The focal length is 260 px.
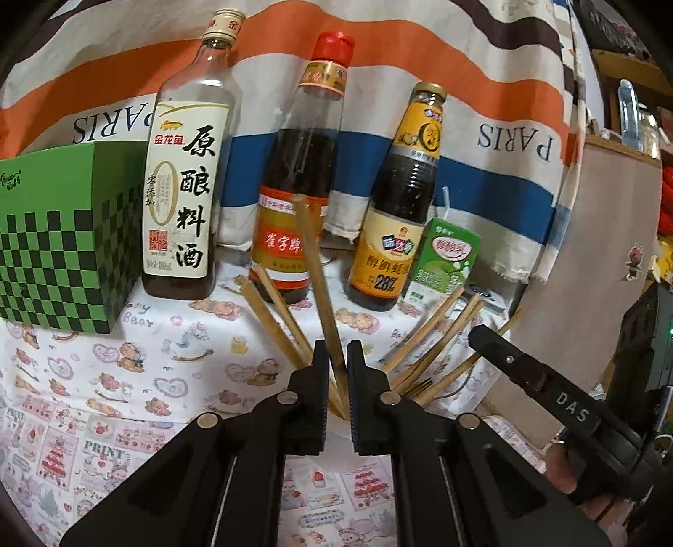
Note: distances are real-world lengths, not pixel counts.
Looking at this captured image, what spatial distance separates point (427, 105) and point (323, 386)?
0.812 ft

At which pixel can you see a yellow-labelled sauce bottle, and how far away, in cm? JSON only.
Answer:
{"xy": [399, 219], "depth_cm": 22.9}

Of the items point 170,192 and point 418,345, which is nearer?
point 170,192

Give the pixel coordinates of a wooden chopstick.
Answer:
(313,261)

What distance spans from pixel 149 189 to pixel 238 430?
0.177m

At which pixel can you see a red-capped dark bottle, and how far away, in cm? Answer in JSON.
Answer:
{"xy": [303, 176], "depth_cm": 19.3}

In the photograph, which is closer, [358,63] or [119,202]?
[119,202]

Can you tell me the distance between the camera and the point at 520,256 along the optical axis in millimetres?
243

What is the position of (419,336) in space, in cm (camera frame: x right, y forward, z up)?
(8.7, 25.1, -5.7)

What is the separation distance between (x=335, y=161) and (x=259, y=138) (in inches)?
2.71

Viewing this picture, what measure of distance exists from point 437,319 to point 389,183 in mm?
144

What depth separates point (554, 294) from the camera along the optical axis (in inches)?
11.55

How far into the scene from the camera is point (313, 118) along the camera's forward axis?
179 millimetres

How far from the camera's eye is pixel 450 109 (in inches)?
8.95

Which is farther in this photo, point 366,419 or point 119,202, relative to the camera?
point 119,202

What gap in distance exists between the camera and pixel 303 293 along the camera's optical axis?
24.4 cm

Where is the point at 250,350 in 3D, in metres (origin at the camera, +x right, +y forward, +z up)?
(-0.073, 0.209, -0.060)

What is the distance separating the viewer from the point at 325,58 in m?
0.155

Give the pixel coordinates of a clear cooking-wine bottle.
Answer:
(185, 202)

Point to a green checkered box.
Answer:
[63,252]

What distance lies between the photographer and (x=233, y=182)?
20.3 centimetres

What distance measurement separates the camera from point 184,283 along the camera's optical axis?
192 mm
